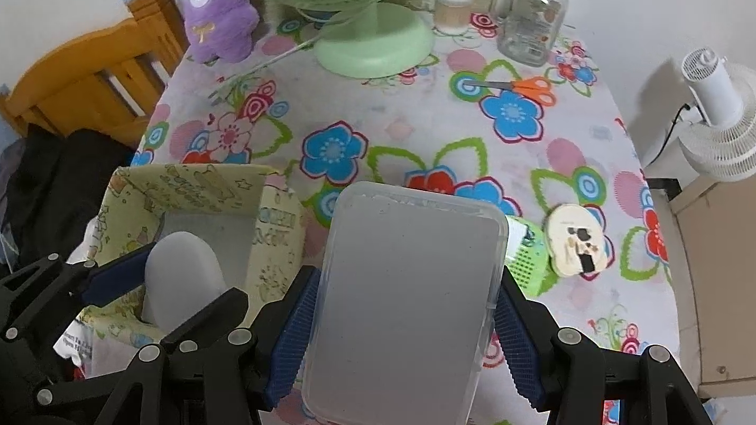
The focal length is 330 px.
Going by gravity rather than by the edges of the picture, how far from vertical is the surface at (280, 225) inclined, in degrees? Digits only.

1

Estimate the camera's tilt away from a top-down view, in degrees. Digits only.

24

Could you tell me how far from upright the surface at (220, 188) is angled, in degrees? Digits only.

7

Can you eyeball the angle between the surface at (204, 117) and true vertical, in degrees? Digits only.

90

